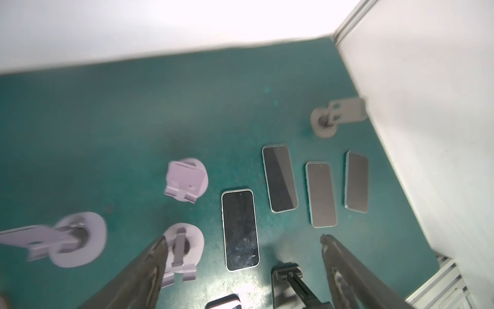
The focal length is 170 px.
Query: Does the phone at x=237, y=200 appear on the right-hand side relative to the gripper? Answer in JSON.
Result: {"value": false}
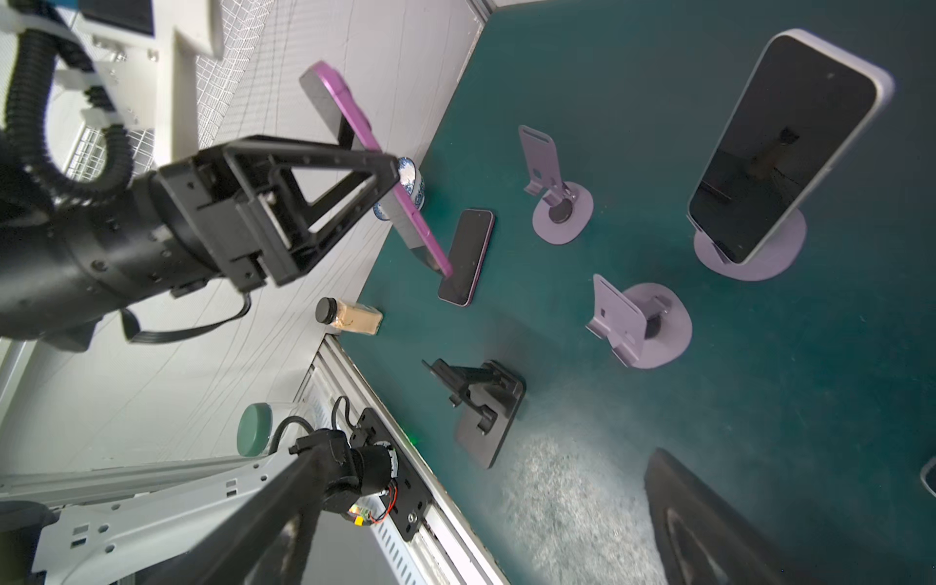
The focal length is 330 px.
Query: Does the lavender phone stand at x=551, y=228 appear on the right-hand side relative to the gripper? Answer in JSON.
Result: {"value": true}
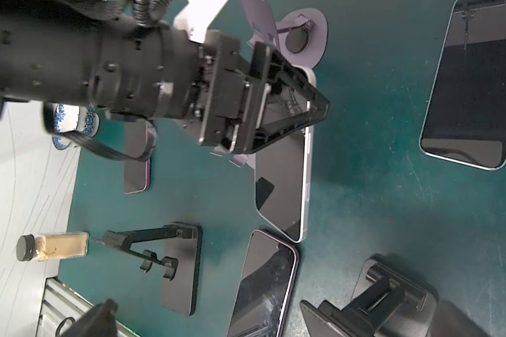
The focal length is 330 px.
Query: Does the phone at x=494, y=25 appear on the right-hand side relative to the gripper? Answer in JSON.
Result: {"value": true}
